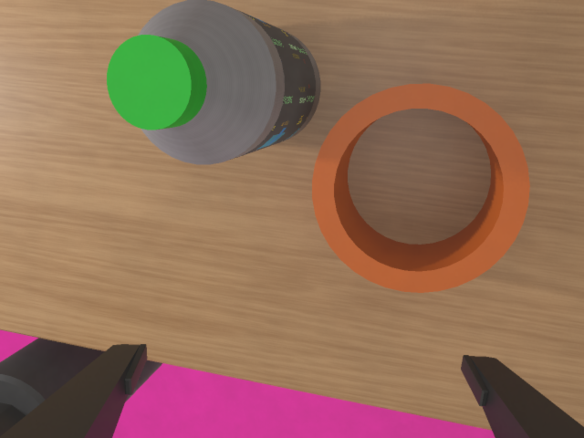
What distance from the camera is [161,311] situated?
350 millimetres

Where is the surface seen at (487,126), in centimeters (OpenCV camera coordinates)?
(8.5, -4.0, 23.4)

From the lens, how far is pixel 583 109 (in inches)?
10.49

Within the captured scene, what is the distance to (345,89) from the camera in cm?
29.1

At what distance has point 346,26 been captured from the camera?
284mm

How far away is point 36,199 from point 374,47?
23.5cm

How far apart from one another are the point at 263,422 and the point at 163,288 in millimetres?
1029

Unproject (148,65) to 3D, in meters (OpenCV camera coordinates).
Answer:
(-0.046, -0.049, 0.172)

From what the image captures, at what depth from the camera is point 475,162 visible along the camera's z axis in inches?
11.18

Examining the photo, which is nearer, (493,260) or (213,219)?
(493,260)

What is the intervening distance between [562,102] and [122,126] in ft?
0.80

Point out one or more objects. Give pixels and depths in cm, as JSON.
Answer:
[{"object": "bottle", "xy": [213, 82], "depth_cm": 18.7}]

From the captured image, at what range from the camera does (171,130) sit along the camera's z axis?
19.6 centimetres

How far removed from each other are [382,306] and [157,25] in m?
0.20

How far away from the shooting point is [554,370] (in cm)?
29.9

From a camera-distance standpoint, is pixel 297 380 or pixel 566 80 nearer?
pixel 566 80

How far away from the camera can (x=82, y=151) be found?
1.107ft

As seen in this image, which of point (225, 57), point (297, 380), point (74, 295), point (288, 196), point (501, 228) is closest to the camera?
point (225, 57)
